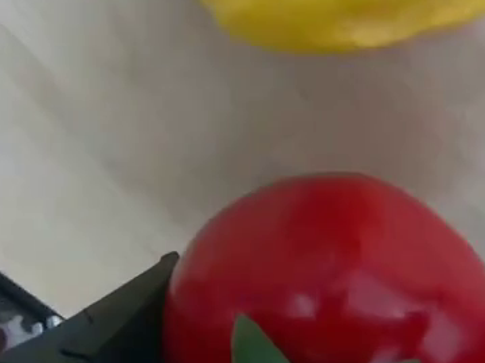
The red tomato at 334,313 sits 0.04 m from the gripper's fingertips.
